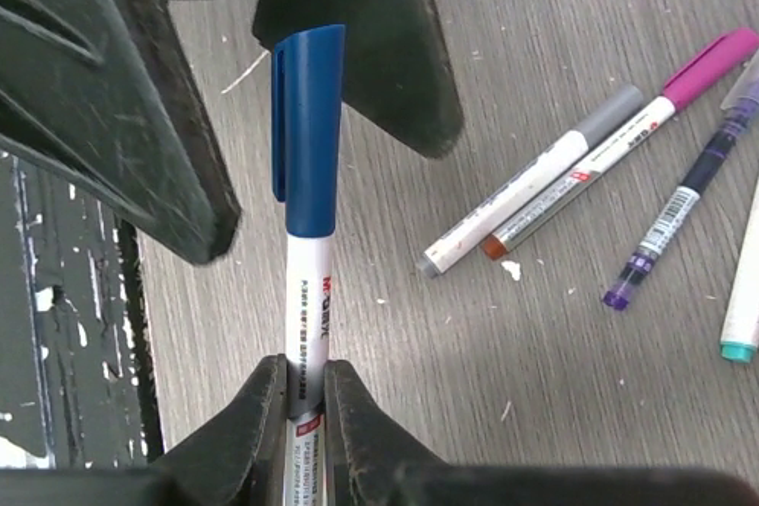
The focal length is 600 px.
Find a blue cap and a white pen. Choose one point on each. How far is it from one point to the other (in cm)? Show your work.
Blue cap: pixel (308, 57), depth ≈ 11.2 cm
White pen: pixel (464, 238), depth ≈ 27.4 cm
Difference in the image plane ≈ 7.2 cm
Depth difference = 27.4 - 11.2 = 16.2 cm
Straight-line distance = √(difference in the image plane² + depth difference²) = √(7.2² + 16.2²) = 17.7 cm
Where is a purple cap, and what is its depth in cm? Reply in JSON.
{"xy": [735, 48], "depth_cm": 24.9}
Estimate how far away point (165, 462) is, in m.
0.082
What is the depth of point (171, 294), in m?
0.324
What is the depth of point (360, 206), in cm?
29.9
